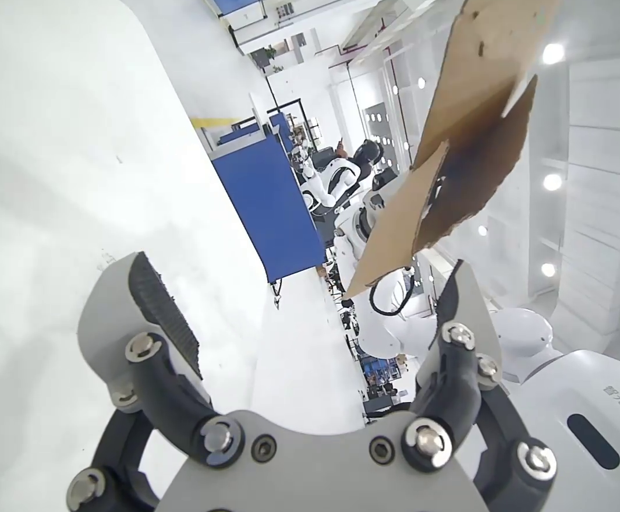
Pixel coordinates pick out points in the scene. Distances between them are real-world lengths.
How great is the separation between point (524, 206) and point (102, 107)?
8970 millimetres

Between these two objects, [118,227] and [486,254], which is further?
[486,254]

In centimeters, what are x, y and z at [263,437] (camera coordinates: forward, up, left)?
(6.1, -4.0, 1.0)

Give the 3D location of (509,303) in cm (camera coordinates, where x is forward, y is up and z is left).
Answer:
(802.2, -144.2, -601.1)

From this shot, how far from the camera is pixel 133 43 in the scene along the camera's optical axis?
425mm

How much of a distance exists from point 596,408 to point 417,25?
9.913m

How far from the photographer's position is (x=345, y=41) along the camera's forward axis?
8023 mm

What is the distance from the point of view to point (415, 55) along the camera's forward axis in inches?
302.93

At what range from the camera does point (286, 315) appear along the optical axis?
353.9cm

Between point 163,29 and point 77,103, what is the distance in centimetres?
344.2

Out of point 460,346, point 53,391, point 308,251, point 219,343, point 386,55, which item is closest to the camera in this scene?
point 460,346

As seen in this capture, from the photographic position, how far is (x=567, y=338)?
285.12 inches

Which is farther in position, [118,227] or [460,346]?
[118,227]

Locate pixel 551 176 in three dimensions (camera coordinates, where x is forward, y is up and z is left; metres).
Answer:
(6.470, 2.000, -6.038)

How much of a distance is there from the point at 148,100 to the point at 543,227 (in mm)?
9256

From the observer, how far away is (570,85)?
5.605 meters

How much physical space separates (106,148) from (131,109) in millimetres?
109

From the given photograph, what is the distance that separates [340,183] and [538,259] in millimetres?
7833

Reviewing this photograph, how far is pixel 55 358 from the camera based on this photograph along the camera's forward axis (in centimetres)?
18.1

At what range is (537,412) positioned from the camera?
354mm

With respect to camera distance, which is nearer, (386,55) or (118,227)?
(118,227)

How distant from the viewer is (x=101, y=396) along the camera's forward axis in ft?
0.665

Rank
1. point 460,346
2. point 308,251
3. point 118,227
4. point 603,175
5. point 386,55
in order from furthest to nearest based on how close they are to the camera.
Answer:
point 386,55
point 603,175
point 308,251
point 118,227
point 460,346
